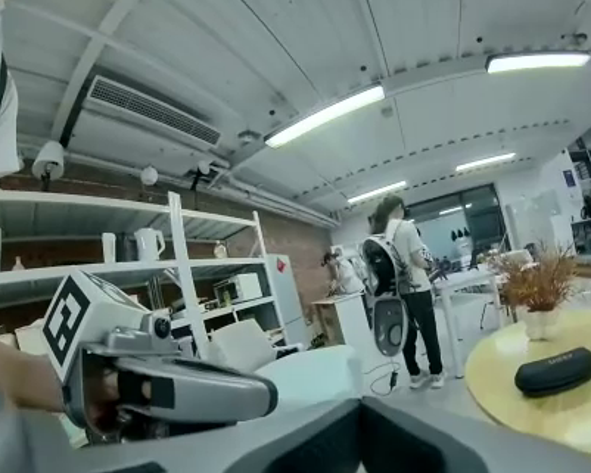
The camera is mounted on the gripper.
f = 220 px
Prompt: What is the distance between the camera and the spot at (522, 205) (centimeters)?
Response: 343.8 centimeters

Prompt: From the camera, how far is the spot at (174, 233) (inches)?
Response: 67.6 inches

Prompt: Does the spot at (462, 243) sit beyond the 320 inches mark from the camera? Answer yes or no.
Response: no

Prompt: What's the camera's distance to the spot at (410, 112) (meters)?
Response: 2.574 meters

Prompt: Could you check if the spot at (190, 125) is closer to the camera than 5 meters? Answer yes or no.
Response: yes

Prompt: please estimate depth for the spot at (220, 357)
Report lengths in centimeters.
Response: 144.0 centimeters

